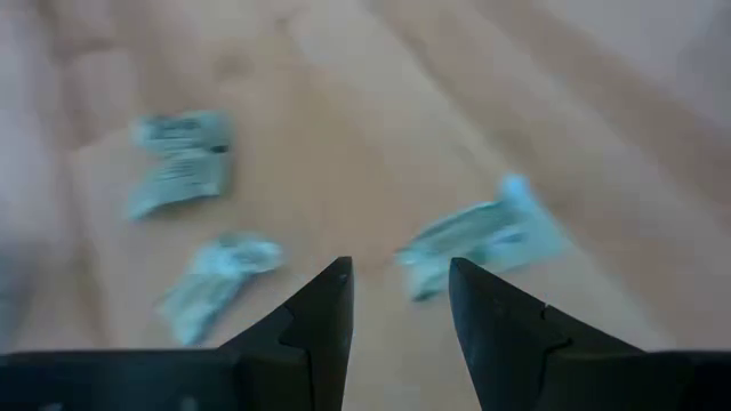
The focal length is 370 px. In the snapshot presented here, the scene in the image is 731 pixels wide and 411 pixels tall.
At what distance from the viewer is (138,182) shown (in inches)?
6.57

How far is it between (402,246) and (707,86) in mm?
140

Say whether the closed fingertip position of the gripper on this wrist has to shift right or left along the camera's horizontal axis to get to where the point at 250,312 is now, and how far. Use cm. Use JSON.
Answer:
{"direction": "left", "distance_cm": 5.4}

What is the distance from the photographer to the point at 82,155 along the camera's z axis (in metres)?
0.179

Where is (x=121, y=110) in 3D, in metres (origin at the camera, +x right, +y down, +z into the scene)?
(-0.128, -0.052, 0.189)

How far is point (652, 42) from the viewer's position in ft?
0.523

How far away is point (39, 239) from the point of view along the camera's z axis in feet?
0.526

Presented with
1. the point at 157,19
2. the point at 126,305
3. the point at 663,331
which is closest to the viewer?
the point at 663,331

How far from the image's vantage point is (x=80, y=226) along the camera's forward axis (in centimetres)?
16.0

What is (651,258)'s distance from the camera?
0.125 meters

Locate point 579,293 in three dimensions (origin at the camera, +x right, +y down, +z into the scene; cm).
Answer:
(7.1, 2.8, 12.4)

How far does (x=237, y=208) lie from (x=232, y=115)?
0.049 m

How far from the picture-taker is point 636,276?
0.123 metres

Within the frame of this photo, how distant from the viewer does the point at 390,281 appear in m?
0.133

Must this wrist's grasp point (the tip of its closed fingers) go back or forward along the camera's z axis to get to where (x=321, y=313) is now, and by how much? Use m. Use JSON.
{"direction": "back", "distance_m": 0.038}

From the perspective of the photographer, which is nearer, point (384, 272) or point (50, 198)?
point (384, 272)

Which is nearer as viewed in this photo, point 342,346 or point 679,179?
point 342,346

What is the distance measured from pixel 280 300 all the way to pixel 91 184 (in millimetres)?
111

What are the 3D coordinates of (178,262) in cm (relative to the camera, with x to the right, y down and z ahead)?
(-7.6, 2.1, 14.7)

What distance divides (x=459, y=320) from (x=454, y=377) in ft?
0.110

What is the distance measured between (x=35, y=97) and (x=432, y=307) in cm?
23.8

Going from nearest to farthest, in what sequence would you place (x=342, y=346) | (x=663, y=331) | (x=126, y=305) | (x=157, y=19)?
(x=342, y=346), (x=663, y=331), (x=126, y=305), (x=157, y=19)

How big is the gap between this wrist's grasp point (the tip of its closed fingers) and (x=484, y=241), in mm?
37

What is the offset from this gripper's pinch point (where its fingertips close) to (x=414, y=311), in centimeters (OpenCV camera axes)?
(0.5, 1.6, 1.9)

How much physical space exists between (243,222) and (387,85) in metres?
0.088

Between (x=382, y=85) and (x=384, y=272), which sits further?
(x=382, y=85)

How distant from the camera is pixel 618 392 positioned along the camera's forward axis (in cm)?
4.4
